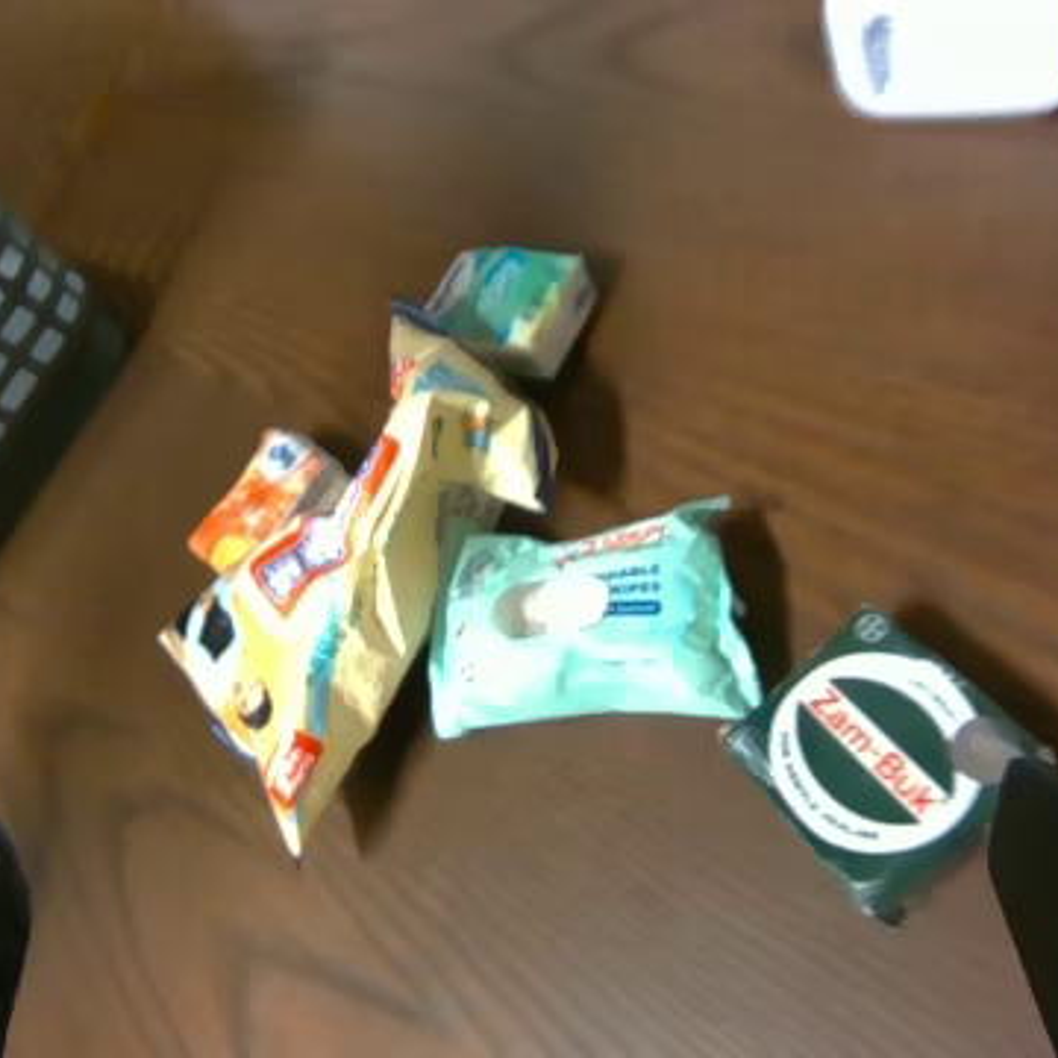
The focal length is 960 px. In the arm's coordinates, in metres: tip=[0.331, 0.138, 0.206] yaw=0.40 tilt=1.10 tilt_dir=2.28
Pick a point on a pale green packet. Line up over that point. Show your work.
Pale green packet: pixel (586, 630)
Where the gripper would land: (893, 1047)
Offset right in the image ~ -0.062 m
Offset up in the image ~ 0.121 m
Image right, in the arm's axes = (cos(yaw), sin(yaw)) = (cos(0.40), sin(0.40)) = (0.921, 0.389)
Image up, in the arm's axes = (-sin(yaw), cos(yaw)) = (-0.389, 0.921)
Move = offset right * image right + offset up * image up = -0.062 * (0.921, 0.389) + 0.121 * (-0.389, 0.921) = (-0.104, 0.087) m
Goal = tip + move = (0.331, 0.138) + (-0.104, 0.087) = (0.227, 0.225) m
Distance to move = sqrt((-0.104)**2 + 0.087**2) = 0.136 m
Already lined up (within 0.02 m)? 0.136 >= 0.02, so no
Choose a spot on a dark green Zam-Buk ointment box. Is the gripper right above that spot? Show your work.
Dark green Zam-Buk ointment box: pixel (880, 747)
Where the gripper would land: (893, 1047)
Offset right in the image ~ 0.017 m
Offset up in the image ~ 0.070 m
Image right, in the arm's axes = (cos(yaw), sin(yaw)) = (cos(0.40), sin(0.40)) = (0.921, 0.389)
Image up, in the arm's axes = (-sin(yaw), cos(yaw)) = (-0.389, 0.921)
Move = offset right * image right + offset up * image up = 0.017 * (0.921, 0.389) + 0.070 * (-0.389, 0.921) = (-0.012, 0.071) m
Goal = tip + move = (0.331, 0.138) + (-0.012, 0.071) = (0.319, 0.209) m
Distance to move = sqrt((-0.012)**2 + 0.071**2) = 0.072 m
Lined up (within 0.02 m)? 0.072 >= 0.02, so no
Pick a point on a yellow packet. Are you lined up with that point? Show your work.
Yellow packet: pixel (292, 645)
Where the gripper would land: (893, 1047)
Offset right in the image ~ -0.163 m
Offset up in the image ~ 0.129 m
Image right, in the arm's axes = (cos(yaw), sin(yaw)) = (cos(0.40), sin(0.40)) = (0.921, 0.389)
Image up, in the arm's axes = (-sin(yaw), cos(yaw)) = (-0.389, 0.921)
Move = offset right * image right + offset up * image up = -0.163 * (0.921, 0.389) + 0.129 * (-0.389, 0.921) = (-0.200, 0.055) m
Goal = tip + move = (0.331, 0.138) + (-0.200, 0.055) = (0.131, 0.193) m
Distance to move = sqrt((-0.200)**2 + 0.055**2) = 0.207 m
Lined up (within 0.02 m)? 0.207 >= 0.02, so no
